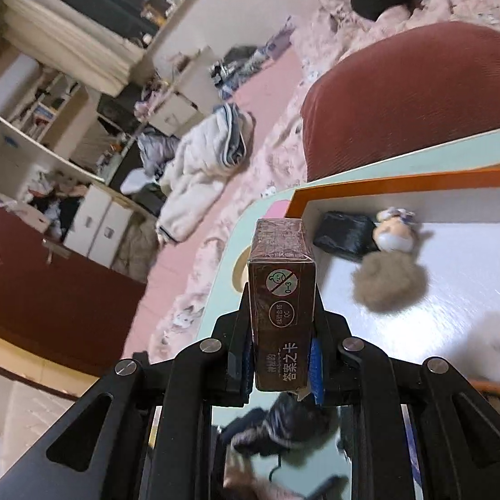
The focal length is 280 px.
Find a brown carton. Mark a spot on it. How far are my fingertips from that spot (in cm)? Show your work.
Where the fingertips would meet: pixel (279, 298), depth ≈ 12.9 cm
Brown carton: pixel (283, 278), depth ≈ 8.5 cm
Forward = object depth − fingertip depth = 8.5 − 12.9 = -4.4 cm
Right of the fingertips ≈ 0.1 cm
Down from the fingertips ≈ -1.9 cm
Straight-line distance = √(forward² + right² + down²) = √((-4.4)² + 0.1² + (-1.9)²) = 4.8 cm
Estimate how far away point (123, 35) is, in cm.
137.2
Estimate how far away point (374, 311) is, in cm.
22.0
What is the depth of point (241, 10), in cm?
112.3
